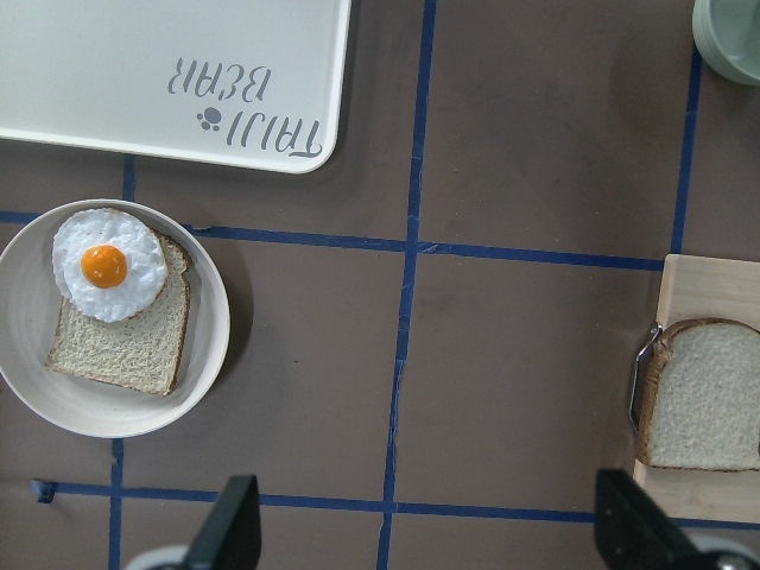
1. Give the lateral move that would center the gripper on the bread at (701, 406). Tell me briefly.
265 millimetres right, roughly.
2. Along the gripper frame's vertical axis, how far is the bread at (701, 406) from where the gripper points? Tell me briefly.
Shift 77 millimetres down.
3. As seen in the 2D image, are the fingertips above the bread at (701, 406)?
No.
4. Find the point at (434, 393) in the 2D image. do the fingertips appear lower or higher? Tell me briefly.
In the 2D image, the fingertips appear lower than the point at (434, 393).
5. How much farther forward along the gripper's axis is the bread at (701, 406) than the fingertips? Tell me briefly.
It's 311 millimetres.
